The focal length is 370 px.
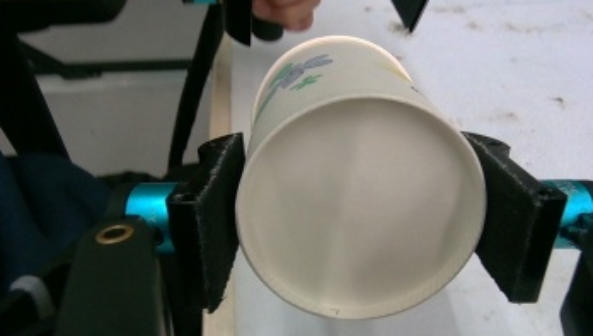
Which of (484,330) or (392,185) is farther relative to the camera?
(484,330)

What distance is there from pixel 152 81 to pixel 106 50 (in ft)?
1.06

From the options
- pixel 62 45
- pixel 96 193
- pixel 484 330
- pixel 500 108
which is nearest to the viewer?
pixel 484 330

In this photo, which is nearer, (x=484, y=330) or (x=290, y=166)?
(x=290, y=166)

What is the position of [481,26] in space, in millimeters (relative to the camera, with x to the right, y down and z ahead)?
(188, -144, 368)

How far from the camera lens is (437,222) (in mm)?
82

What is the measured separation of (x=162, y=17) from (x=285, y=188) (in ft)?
6.27

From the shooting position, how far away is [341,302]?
91mm

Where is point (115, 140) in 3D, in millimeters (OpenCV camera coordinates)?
(-566, -84, 1199)

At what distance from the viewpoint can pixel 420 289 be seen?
0.09 metres

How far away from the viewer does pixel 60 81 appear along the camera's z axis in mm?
1432

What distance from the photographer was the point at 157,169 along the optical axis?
110.7 cm

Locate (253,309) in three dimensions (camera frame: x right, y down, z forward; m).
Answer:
(-0.021, 0.069, 0.180)

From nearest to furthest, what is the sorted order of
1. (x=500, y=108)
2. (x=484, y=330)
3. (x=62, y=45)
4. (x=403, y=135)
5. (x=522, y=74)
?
(x=403, y=135) < (x=484, y=330) < (x=500, y=108) < (x=522, y=74) < (x=62, y=45)

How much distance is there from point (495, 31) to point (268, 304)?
0.34 meters

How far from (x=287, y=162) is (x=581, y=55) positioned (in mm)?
380

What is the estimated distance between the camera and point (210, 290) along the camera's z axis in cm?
7.8

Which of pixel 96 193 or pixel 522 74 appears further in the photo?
pixel 96 193

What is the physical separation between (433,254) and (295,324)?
0.356ft

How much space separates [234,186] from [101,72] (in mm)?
1587

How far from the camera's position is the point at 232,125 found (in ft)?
0.90

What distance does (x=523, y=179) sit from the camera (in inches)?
2.92

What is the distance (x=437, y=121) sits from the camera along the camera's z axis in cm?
7.5
